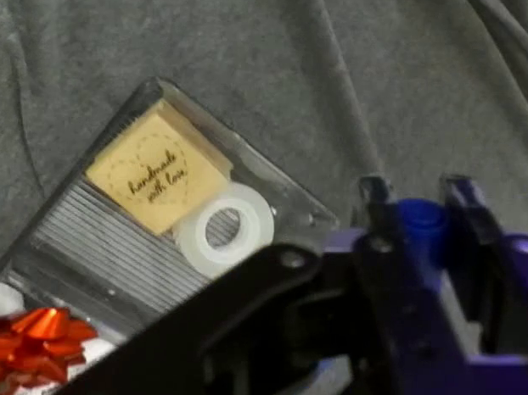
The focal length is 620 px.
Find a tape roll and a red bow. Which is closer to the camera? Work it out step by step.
Tape roll: pixel (212, 259), depth ≈ 33.9 cm
Red bow: pixel (13, 353), depth ≈ 24.9 cm
Comparison: 24.9 < 33.9
Closer: red bow
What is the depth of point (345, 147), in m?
0.381
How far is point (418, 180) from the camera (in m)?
0.406
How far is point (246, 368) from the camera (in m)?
0.104
